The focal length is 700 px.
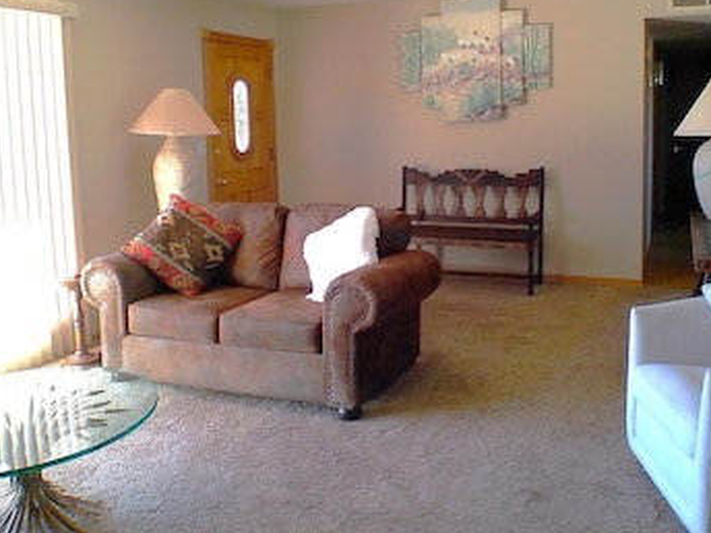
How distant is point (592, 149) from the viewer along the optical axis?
539 cm

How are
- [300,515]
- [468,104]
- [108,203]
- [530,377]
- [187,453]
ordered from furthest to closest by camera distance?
[468,104] > [108,203] > [530,377] > [187,453] > [300,515]

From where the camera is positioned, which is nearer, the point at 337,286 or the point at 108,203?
the point at 337,286

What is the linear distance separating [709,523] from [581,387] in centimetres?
146

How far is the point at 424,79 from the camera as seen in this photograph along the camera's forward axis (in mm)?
5763

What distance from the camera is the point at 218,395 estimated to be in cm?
365

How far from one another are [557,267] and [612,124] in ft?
4.06

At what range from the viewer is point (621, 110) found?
5235mm

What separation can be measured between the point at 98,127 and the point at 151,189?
627 millimetres

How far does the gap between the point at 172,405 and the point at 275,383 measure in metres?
0.55

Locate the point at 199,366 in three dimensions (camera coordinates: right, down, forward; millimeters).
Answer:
(-756, 474, 3534)

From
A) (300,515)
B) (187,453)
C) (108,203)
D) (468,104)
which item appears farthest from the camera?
(468,104)

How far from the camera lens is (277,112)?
6463 mm

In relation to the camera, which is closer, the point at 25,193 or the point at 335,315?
the point at 335,315

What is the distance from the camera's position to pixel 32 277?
164 inches

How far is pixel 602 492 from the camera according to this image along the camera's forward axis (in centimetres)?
260

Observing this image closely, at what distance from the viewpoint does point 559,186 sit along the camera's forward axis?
18.2 feet

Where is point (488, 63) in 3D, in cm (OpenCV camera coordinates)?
(109, -167, 550)

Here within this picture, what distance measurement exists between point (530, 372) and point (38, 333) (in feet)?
9.27

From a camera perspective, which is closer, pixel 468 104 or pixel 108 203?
pixel 108 203

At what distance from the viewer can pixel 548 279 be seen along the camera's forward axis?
5699 millimetres

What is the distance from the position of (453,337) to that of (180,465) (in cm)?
196

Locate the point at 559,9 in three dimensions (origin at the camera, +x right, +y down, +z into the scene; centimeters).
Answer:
(161, -203, 523)
